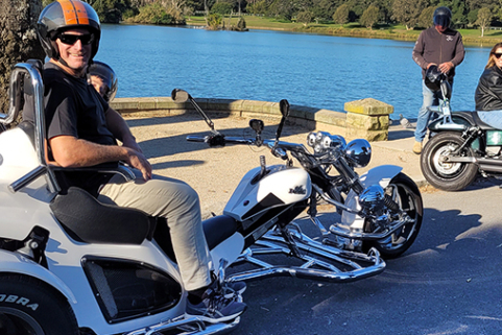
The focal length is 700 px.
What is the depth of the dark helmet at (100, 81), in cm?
504.1
